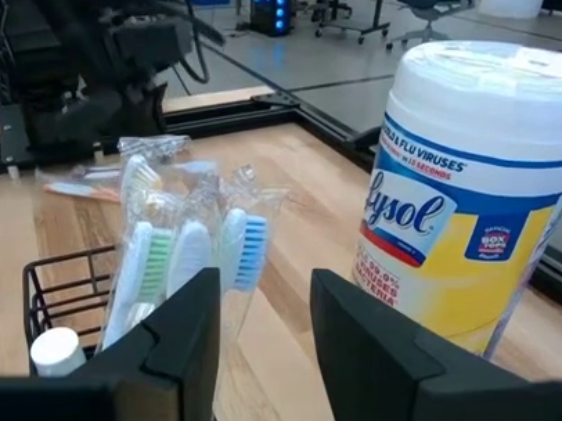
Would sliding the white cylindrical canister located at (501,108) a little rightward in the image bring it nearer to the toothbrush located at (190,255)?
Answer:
no
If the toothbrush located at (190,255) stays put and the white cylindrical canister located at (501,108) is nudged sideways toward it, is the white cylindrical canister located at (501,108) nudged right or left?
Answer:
left
